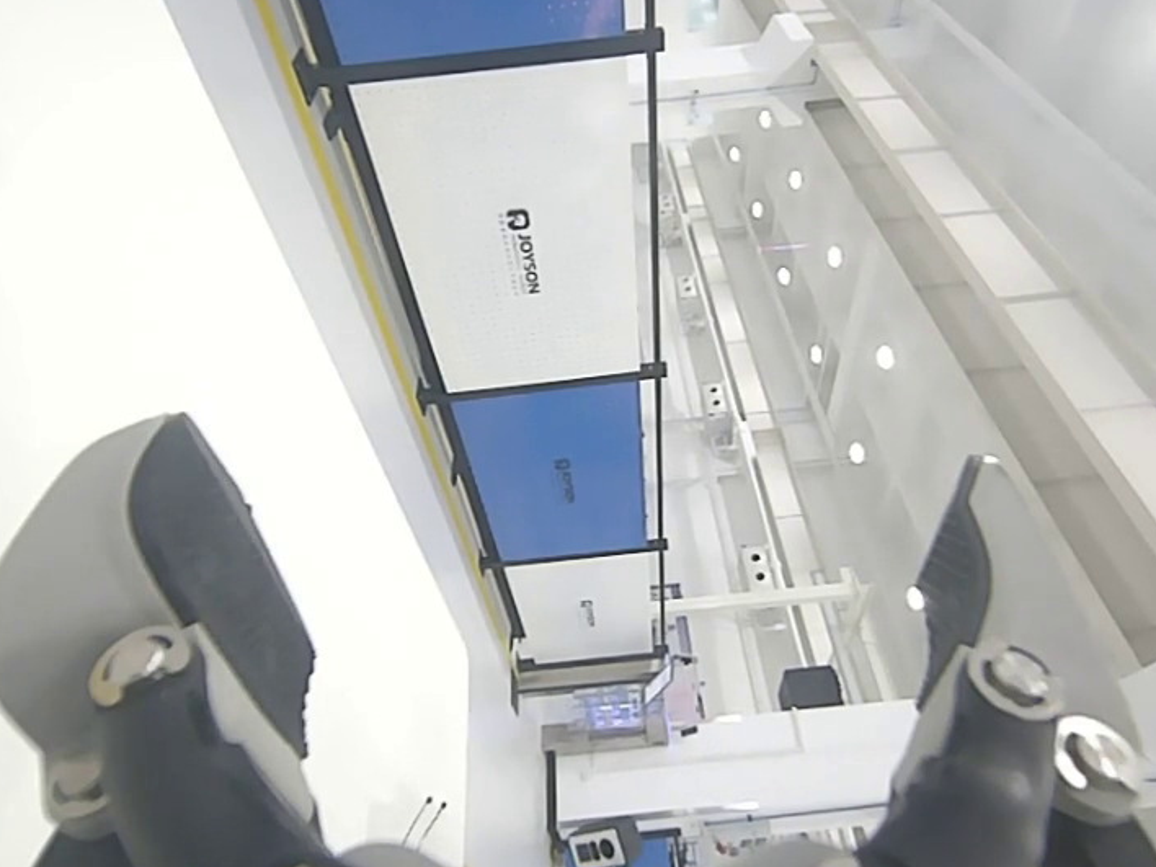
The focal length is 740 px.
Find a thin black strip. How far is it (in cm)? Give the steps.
Pixel: (621, 46)
Opposite edges: (307, 80), (664, 38)
Size in pixels = sqrt((664 - 307)^2 + (80 - 38)^2) = 359 px
True size: about 101.0 cm
Depth = focal length * true size / size in pixels = 740 * 101.0 / 359 = 208.2 cm
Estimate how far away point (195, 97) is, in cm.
41.3
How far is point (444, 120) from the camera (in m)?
2.15
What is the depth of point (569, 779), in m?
4.05
